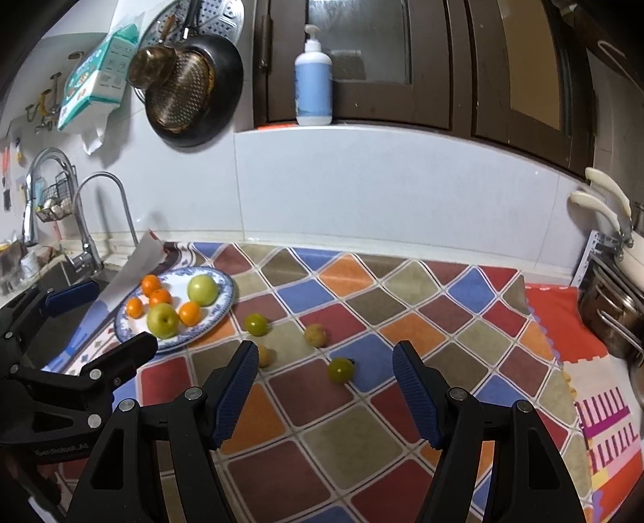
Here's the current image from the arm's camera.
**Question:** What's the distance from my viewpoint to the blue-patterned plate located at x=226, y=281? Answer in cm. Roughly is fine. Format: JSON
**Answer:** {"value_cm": 38}

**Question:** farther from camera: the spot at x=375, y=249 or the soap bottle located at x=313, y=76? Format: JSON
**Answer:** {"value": "spot at x=375, y=249"}

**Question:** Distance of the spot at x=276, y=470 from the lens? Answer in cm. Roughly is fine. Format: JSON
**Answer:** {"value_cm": 16}

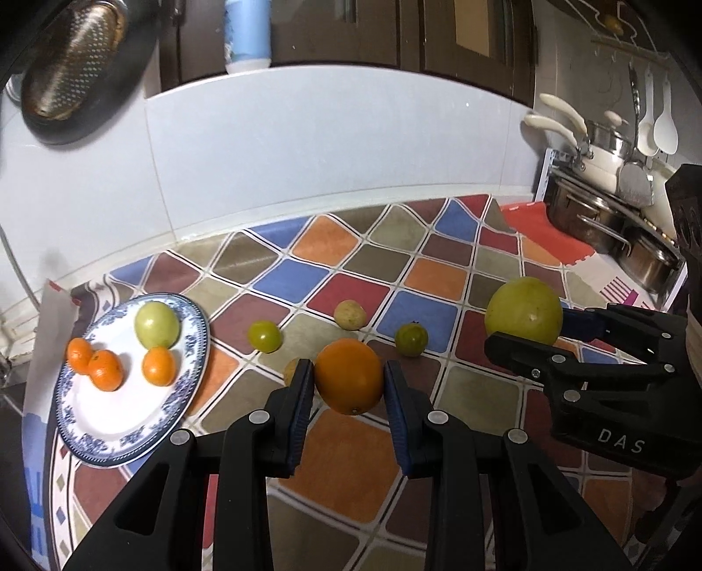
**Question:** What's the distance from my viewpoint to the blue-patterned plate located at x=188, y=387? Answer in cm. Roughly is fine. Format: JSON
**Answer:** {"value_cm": 18}

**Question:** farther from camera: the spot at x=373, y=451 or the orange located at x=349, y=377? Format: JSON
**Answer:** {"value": "spot at x=373, y=451"}

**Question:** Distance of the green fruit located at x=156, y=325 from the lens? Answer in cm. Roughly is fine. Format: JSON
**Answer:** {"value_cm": 20}

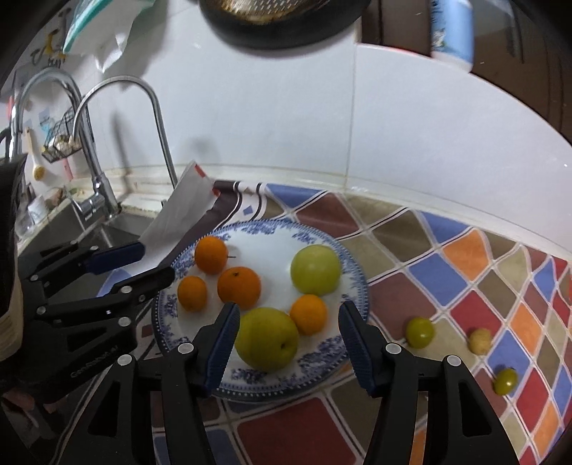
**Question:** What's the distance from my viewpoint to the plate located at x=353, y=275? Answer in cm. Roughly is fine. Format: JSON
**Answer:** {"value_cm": 22}

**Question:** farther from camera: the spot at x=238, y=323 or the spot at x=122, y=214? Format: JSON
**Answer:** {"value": "spot at x=122, y=214"}

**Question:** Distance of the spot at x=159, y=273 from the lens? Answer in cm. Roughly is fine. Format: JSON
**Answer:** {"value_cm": 13}

